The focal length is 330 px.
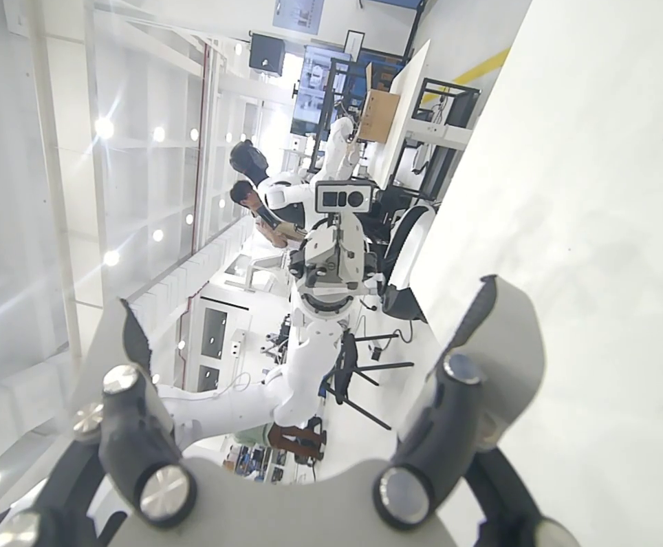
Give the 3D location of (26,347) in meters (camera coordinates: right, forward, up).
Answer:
(-3.616, 3.217, -0.875)

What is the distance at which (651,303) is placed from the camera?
229mm

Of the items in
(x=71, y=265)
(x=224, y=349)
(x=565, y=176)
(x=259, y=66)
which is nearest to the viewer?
(x=565, y=176)

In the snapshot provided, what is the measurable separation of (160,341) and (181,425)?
211.33 inches

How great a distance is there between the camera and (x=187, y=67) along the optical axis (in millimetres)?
4606

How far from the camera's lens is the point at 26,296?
309.6cm

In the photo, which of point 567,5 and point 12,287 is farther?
point 12,287

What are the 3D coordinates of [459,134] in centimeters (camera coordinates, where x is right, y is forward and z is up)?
(60.3, 158.2, 65.8)

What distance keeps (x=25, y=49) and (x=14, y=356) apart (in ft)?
10.49

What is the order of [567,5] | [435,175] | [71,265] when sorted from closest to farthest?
[567,5] < [435,175] < [71,265]

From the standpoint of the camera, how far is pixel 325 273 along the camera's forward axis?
1.043 feet

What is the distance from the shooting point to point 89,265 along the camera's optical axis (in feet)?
11.46

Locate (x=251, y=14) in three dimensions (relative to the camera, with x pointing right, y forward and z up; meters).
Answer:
(-1.026, 3.938, 3.301)

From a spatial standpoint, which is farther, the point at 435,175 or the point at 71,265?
the point at 71,265

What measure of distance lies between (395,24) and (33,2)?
426.8cm

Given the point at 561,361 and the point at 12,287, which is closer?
the point at 561,361

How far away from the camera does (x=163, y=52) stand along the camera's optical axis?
13.433 feet

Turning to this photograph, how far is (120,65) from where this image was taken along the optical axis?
139.89 inches

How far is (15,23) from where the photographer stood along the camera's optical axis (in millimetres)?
2445

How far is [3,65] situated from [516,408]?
13.832 feet

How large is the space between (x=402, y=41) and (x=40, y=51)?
4.46 m

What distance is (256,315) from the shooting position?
565.7 cm

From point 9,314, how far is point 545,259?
14.919 feet
